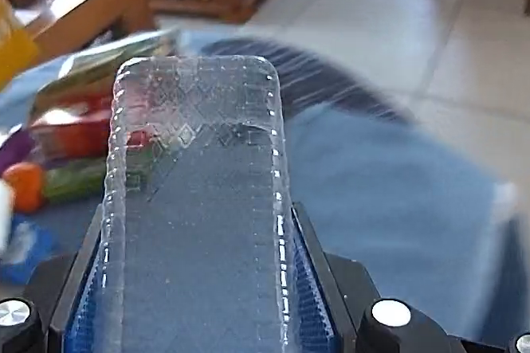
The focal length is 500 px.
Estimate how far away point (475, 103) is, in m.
1.289
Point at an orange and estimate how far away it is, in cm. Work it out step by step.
Pixel: (24, 176)
Edges: (18, 163), (36, 209)
Apparent span = sqrt((36 - 18)^2 + (209 - 163)^2) = 49 px
Real span: about 3.8 cm
Depth = focal length * real span / apparent span = 500 * 3.8 / 49 = 38.8 cm
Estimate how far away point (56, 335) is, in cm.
7.4
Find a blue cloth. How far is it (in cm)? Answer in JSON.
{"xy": [396, 201], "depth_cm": 27.0}
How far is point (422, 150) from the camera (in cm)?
29.8
